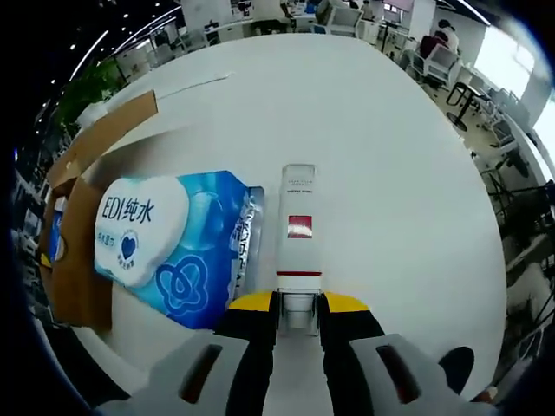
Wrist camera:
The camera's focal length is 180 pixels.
Relative to the camera, pixel (233, 61) sits at a depth of 37 centimeters.
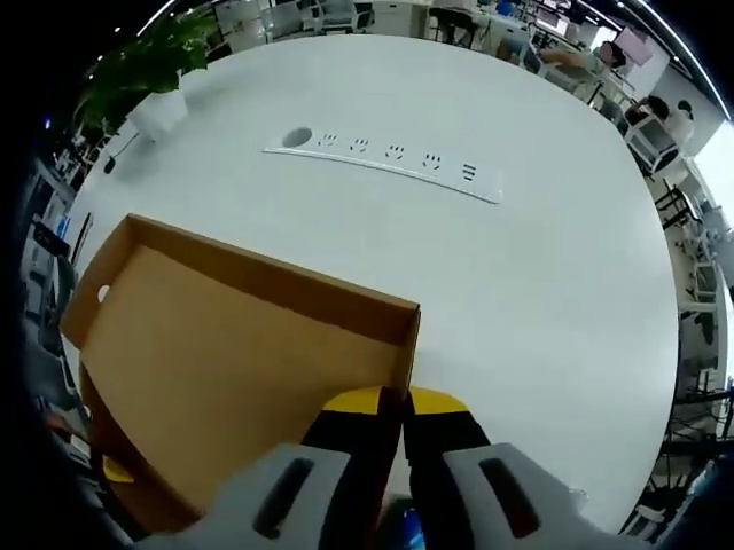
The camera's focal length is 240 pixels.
Relative to the camera, pixel (382, 195) sits at a depth of 22 centimeters.
